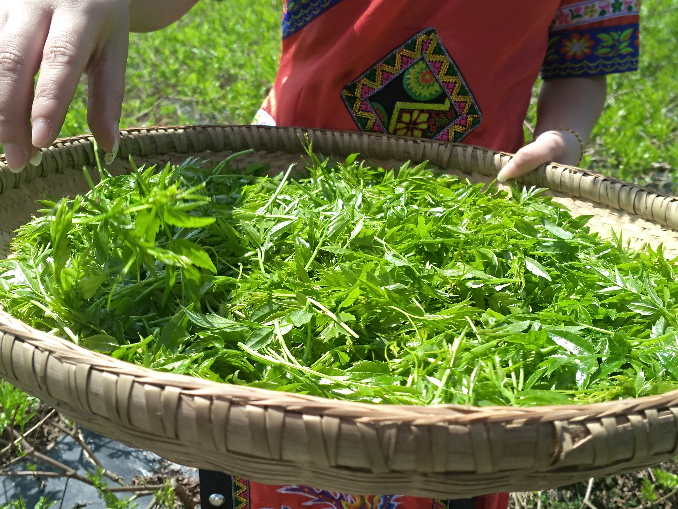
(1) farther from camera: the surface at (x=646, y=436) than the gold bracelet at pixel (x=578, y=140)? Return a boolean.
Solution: false
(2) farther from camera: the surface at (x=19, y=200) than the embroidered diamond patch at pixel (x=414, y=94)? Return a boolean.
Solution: false
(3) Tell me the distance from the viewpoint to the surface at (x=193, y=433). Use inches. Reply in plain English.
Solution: Seen from the camera, the surface at (x=193, y=433) lies at a depth of 23.3 inches.
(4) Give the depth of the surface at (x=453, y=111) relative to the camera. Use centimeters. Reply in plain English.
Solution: From the lens, the surface at (x=453, y=111) is about 100.4 centimeters away.
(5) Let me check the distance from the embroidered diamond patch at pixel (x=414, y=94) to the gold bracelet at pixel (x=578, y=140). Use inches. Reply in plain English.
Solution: The gold bracelet at pixel (x=578, y=140) lies at a distance from the embroidered diamond patch at pixel (x=414, y=94) of about 7.5 inches.
